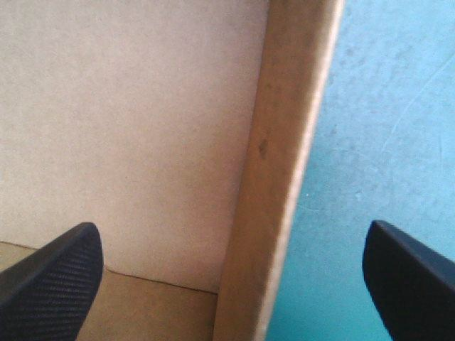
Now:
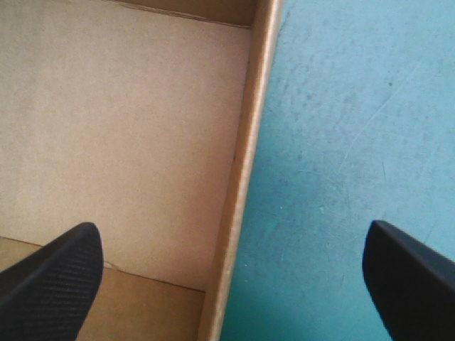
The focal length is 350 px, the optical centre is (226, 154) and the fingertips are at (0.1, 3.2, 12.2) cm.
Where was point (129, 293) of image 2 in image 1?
[124, 296]
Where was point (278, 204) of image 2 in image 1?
[304, 190]
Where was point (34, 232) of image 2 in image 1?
[3, 228]
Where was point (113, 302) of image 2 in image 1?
[105, 305]
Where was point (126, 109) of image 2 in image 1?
[104, 72]
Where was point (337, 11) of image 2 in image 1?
out of view
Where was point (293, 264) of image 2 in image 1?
[319, 260]
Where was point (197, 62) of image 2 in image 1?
[198, 4]
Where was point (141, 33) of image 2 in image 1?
out of view
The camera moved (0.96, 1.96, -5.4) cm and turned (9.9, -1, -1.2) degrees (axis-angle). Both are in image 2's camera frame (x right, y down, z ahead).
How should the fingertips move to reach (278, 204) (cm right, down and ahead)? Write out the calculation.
Same point in image 1: (304, 190)
Lens distortion: small
With the camera's turn undone = (304, 190) rotated by (-9.9, 1, 1.2) degrees = (312, 255)
Shift in y = 255 - 204 = 51 px
Pixels from centre = 255 - 154 = 101 px
Depth = (focal length * move down - pixels from centre * move ahead) / shift = (350 * 1.96 - 101 * (-5.4)) / 51 = (686 - (-545.4)) / 51 = 1231.4 / 51 = 24.1 cm
Right of the camera = (x - centre x) * depth / focal length = (278 - 226) * 24.1 / 350 = 3.6 cm
Down from the camera = (y - centre y) * depth / focal length = (204 - 154) * 24.1 / 350 = 3.4 cm
Offset = (right, down, depth) - fingertips = (3.6, 3.4, 24.1) - (0.1, 3.2, 12.2) = (3.5, 0.2, 11.9) cm
Between the fingers? no
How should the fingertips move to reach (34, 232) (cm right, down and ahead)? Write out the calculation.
Same point in image 1: (3, 228)
Lens distortion: small
With the camera's turn undone = (3, 228) rotated by (-9.9, 1, 1.2) degrees = (-2, 288)
Shift in y = 288 - 232 = 56 px
Pixels from centre = 288 - 154 = 134 px
Depth = (focal length * move down - pixels from centre * move ahead) / shift = (350 * 1.96 - 134 * (-5.4)) / 56 = (686 - (-723.6)) / 56 = 1409.6 / 56 = 25.2 cm
Right of the camera = (x - centre x) * depth / focal length = (34 - 226) * 25.2 / 350 = -13.8 cm
Down from the camera = (y - centre y) * depth / focal length = (232 - 154) * 25.2 / 350 = 5.6 cm
Offset = (right, down, depth) - fingertips = (-13.8, 5.6, 25.2) - (0.1, 3.2, 12.2) = (-13.9, 2.4, 13.0) cm
Between the fingers? no
